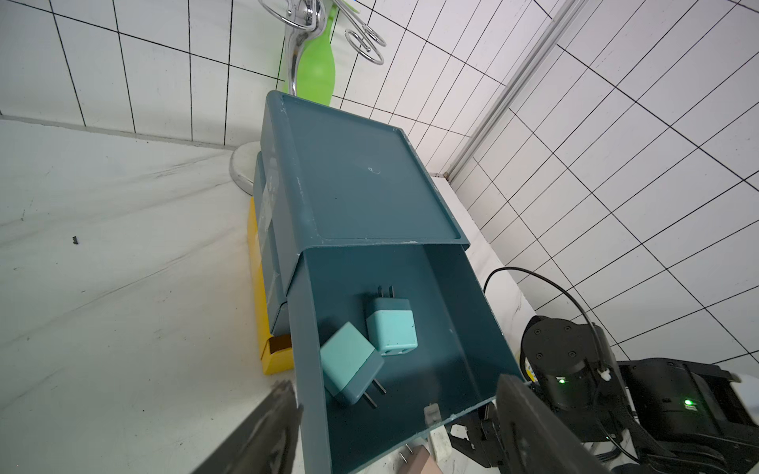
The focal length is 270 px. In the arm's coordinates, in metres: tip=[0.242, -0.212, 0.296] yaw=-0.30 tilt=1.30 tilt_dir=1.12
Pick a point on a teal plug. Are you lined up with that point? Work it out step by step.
Teal plug: pixel (391, 328)
Where the gripper would land if lowered straight down: (317, 435)
Offset right in the image ≈ 0.057 m
Offset up in the image ≈ 0.083 m
Image right, in the arm's axes = (cos(yaw), sin(yaw)) = (cos(-0.30), sin(-0.30)) = (0.955, -0.296)
Image up, in the arm's axes = (-sin(yaw), cos(yaw)) = (0.296, 0.955)
Move = offset right * image right + offset up * image up = 0.057 * (0.955, -0.296) + 0.083 * (0.296, 0.955) = (0.079, 0.062) m
Goal = tip + move = (0.242, -0.212) + (0.079, 0.062) = (0.321, -0.150) m
Length of the move = sqrt(0.079^2 + 0.062^2) = 0.100 m
Lined up (within 0.02 m)? 0.100 >= 0.02, so no
